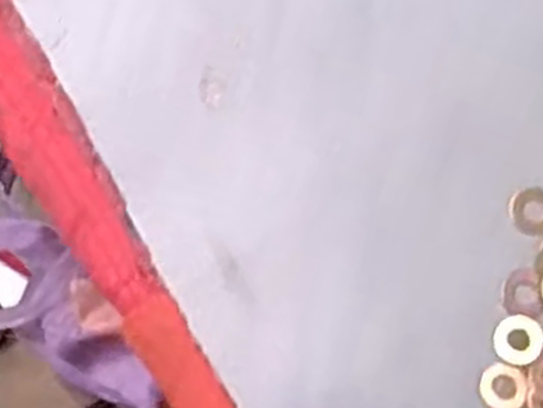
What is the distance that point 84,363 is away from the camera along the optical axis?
441 mm

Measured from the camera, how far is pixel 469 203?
347 mm

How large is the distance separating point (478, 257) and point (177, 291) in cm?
10.5

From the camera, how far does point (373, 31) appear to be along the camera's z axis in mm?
357

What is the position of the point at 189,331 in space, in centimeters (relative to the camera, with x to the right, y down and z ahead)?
(-2.8, 4.3, 33.1)

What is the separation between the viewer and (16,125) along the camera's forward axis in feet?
1.168

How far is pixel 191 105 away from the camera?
34.7cm

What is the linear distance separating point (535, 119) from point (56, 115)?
0.172 meters

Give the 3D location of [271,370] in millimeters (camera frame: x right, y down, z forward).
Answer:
(0, 56, 330)

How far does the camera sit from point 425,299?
338mm

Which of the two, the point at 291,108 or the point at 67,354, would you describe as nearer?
the point at 291,108

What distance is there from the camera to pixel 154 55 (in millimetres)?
347

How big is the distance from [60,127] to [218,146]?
5.7 centimetres

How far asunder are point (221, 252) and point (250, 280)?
0.014 m

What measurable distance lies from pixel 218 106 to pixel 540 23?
0.123 meters

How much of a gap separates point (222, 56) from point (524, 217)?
0.398 feet

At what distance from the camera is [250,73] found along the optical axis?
1.145 feet

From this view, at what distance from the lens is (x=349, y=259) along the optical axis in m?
0.339

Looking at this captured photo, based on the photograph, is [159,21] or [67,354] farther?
[67,354]

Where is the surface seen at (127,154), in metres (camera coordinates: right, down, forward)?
(-0.050, -0.017, 0.343)
